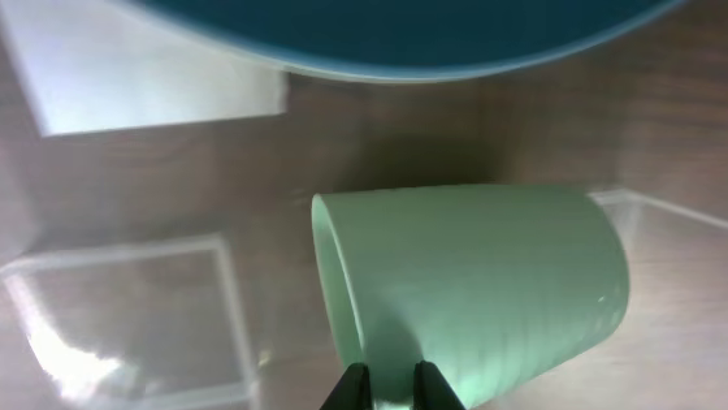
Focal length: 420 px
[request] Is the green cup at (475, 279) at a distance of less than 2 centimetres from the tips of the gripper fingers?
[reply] no
